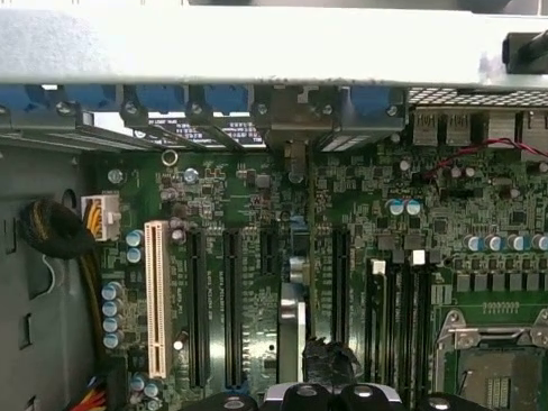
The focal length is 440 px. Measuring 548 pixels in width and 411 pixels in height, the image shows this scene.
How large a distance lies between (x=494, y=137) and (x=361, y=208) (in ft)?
0.259

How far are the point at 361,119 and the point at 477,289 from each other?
0.516ft

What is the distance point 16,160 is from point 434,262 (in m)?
0.205

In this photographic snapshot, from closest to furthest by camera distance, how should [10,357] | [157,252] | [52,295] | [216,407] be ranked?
[216,407] < [10,357] < [52,295] < [157,252]

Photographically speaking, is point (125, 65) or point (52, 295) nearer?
point (125, 65)

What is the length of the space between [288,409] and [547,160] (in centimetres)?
19.2

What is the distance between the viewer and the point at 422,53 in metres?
0.098

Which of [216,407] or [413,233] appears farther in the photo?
[413,233]

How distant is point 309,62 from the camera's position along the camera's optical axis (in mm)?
99

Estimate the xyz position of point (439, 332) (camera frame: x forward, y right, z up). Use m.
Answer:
(0.250, 0.097, -0.075)

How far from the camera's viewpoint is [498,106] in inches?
8.20

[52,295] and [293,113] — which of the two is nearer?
[293,113]

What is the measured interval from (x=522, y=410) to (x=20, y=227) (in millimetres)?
287

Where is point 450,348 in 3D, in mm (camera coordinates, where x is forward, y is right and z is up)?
(250, 104, -84)

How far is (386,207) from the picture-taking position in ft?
0.812

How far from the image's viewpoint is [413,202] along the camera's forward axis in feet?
0.785

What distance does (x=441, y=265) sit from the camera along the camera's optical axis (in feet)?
0.815

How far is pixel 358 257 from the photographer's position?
9.86 inches

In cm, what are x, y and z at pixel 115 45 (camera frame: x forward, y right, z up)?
(10.0, -3.5, 3.5)

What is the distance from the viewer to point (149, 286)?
0.242 metres

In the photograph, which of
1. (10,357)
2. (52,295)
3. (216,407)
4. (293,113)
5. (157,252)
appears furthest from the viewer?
(157,252)

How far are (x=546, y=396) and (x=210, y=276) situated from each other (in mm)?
214

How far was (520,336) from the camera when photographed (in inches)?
9.77
